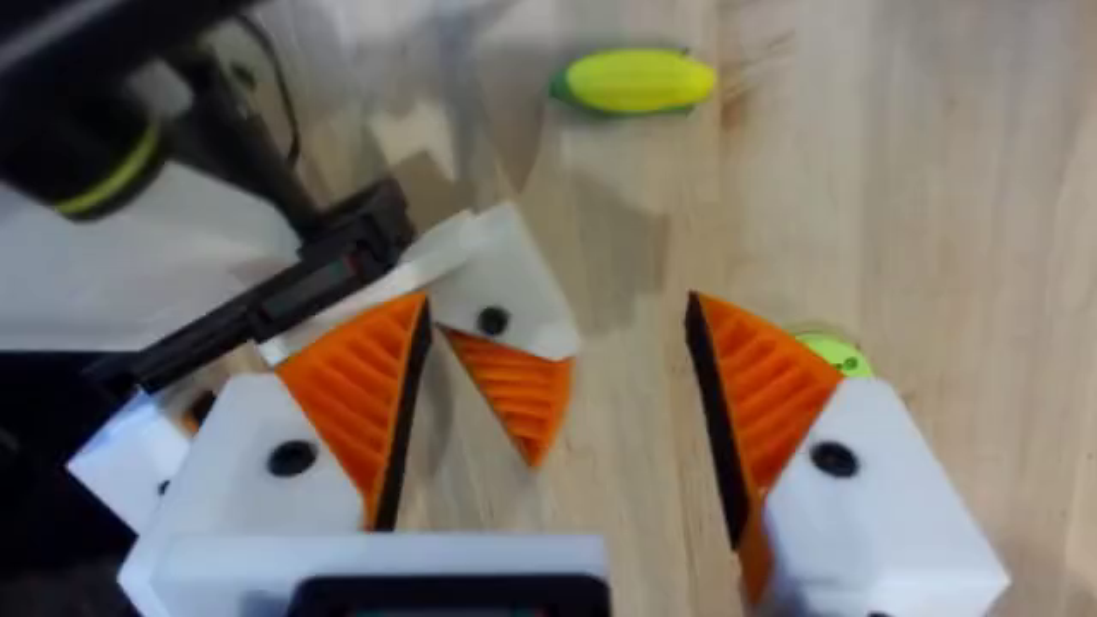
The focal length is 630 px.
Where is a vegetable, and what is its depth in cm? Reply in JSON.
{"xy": [635, 77], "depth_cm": 33.0}
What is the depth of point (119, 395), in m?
0.202
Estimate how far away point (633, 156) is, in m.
0.375
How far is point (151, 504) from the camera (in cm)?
22.4
